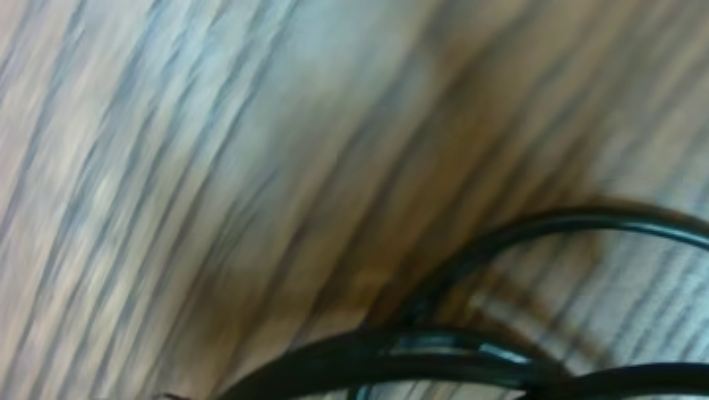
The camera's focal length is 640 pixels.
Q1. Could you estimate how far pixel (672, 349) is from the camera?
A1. 12.5 centimeters

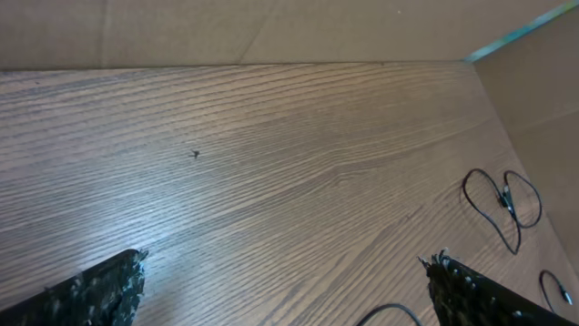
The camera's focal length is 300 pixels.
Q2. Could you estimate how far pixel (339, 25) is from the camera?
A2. 36.3 centimeters

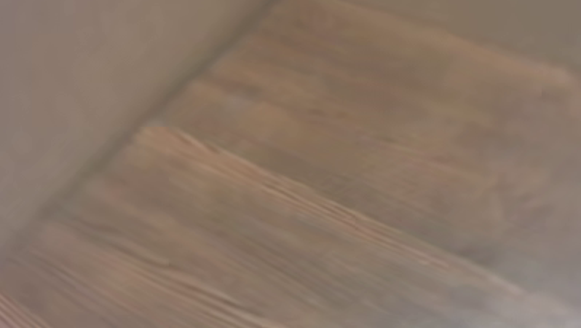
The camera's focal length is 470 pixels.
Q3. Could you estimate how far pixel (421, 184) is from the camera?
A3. 60.0 centimeters

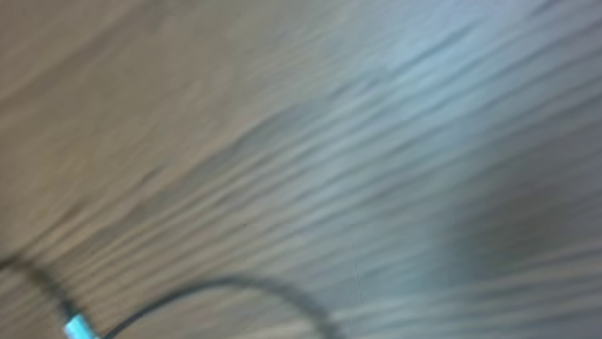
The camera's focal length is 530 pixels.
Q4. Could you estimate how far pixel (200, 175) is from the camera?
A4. 32.5 centimeters

